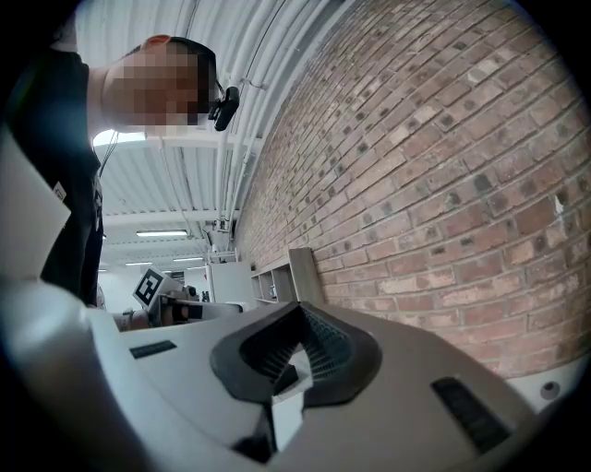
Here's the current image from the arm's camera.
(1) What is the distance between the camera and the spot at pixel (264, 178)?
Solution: That's 1.301 m.
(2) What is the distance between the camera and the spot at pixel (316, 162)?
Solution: That's 0.639 m.
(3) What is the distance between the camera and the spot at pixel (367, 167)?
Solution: That's 0.415 m.
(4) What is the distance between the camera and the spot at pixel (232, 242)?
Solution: That's 3.889 m.
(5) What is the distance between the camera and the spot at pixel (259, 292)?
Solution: That's 1.244 m.
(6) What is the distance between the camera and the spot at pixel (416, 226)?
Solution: That's 0.307 m.
